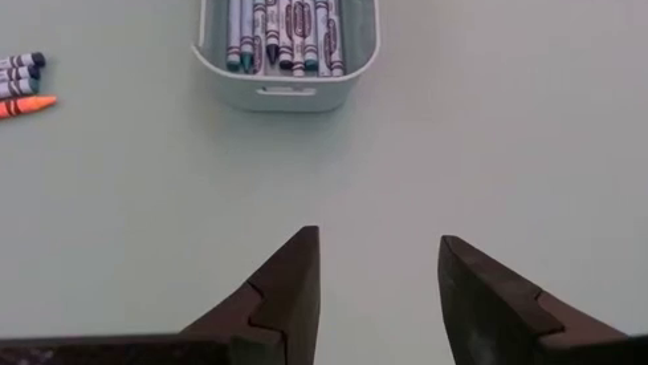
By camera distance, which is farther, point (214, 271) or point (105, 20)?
point (105, 20)

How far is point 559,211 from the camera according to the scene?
0.279 meters

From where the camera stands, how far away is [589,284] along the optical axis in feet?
0.873

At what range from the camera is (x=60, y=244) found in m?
0.246

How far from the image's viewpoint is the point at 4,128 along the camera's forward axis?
0.265 m

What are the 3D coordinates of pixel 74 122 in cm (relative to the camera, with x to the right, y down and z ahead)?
(-15.2, -3.7, 27.0)

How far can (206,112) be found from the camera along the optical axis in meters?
0.280

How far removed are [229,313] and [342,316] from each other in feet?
0.630

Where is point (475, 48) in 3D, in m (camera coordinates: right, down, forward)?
(0.112, -0.099, 0.312)

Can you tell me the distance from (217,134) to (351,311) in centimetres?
13.6

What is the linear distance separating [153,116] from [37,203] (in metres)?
0.081

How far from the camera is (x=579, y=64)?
316 mm

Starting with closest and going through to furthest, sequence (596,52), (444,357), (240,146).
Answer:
(444,357)
(240,146)
(596,52)

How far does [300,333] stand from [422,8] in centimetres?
30.1

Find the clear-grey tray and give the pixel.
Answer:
(288,20)

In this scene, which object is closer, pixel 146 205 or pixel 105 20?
pixel 146 205

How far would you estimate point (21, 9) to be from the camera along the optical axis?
29.0 cm

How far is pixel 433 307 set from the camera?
10.00 inches
